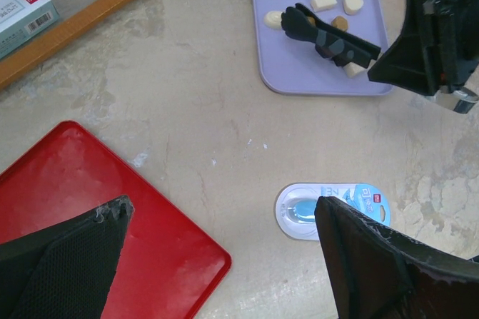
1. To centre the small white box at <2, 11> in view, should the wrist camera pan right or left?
Left
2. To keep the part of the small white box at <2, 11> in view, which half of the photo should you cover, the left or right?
Right
